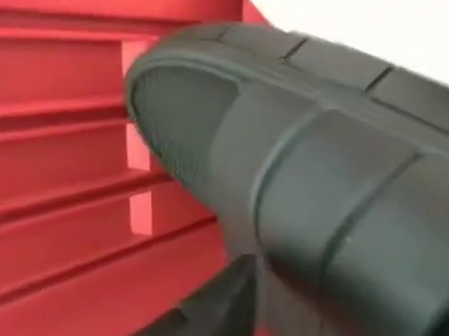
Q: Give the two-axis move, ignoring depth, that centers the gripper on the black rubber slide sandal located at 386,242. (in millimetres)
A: Just 9 mm to the right and 19 mm up.
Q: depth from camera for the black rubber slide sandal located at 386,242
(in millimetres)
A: About 81 mm from the camera.
